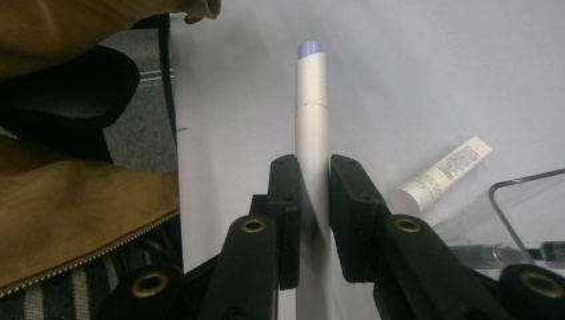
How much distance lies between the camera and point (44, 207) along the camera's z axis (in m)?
0.194

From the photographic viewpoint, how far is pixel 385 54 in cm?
30.2

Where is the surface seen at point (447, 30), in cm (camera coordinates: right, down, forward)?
(18.9, -15.0, 32.9)

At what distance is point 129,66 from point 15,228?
6.59 inches

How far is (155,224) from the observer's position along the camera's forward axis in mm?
238

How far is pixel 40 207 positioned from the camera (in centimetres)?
19.2

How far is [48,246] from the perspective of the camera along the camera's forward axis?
17.7 centimetres

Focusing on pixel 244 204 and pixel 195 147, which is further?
pixel 195 147

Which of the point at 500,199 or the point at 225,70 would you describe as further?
the point at 225,70

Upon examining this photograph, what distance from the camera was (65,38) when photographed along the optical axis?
206mm

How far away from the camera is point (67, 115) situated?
9.54 inches

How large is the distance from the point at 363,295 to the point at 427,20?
31.5cm

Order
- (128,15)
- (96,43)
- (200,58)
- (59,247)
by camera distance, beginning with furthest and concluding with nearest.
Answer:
(200,58)
(96,43)
(128,15)
(59,247)

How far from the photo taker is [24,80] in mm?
250

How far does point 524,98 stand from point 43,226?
0.413 metres

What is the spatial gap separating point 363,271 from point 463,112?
249 millimetres

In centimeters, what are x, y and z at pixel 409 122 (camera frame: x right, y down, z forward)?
(11.4, -3.5, 25.7)
